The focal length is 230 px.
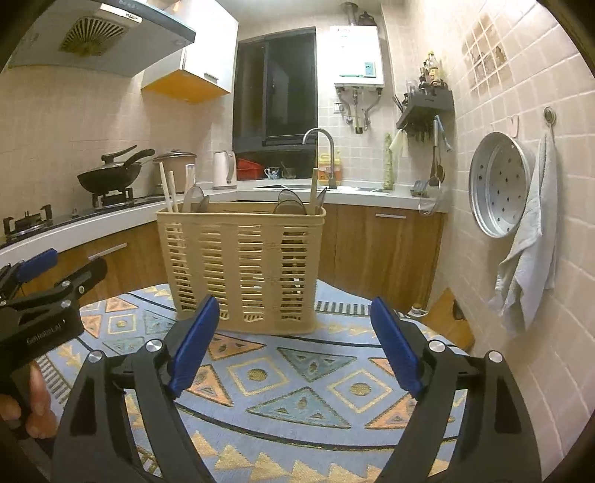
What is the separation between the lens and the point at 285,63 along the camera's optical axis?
144.5cm

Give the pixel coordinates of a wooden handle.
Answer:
(314, 191)

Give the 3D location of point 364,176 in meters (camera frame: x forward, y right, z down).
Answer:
(1.495, 0.466, -0.458)

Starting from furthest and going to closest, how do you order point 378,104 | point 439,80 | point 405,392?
point 378,104
point 439,80
point 405,392

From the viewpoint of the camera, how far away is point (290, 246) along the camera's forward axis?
0.749 feet

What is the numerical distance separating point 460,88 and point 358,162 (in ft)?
3.115

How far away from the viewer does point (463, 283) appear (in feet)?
2.172

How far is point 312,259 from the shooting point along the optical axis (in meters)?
0.236

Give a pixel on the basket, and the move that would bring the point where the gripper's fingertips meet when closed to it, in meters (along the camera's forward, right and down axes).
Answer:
(242, 260), offset (0.102, -0.058, -0.018)

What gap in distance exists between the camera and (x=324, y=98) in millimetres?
1412

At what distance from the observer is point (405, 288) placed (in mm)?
1048

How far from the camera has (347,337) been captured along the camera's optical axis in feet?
0.851

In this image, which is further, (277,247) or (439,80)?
(439,80)

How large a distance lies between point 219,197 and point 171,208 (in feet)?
2.598

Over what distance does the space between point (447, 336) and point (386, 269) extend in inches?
19.51

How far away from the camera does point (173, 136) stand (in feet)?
4.213

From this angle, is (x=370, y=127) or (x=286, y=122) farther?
(x=286, y=122)

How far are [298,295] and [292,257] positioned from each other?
0.046m

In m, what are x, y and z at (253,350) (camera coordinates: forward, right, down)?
(0.233, -0.048, 0.122)
